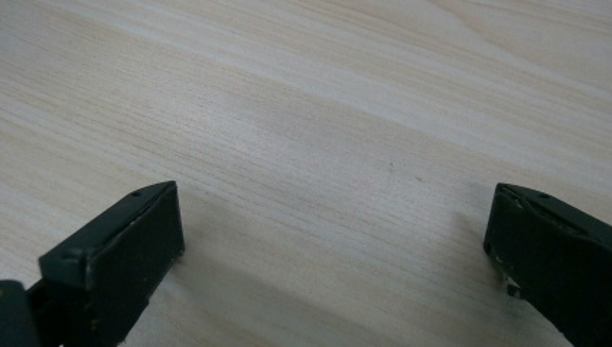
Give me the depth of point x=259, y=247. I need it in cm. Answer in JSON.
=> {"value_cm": 10.0}
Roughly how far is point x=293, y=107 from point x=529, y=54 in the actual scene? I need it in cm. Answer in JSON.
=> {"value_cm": 10.1}
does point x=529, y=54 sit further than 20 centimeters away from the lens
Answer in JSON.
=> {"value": false}
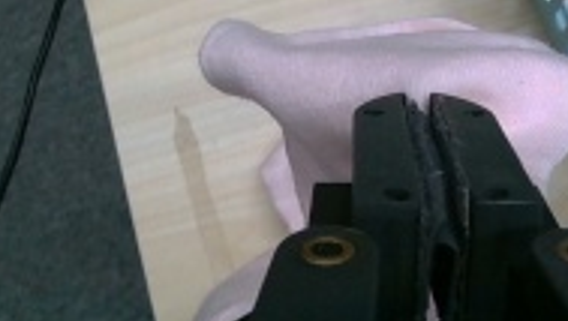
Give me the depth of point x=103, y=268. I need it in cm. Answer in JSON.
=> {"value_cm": 97.1}
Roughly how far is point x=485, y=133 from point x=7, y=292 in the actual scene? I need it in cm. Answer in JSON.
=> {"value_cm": 99.5}
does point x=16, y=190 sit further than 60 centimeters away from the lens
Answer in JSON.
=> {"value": true}
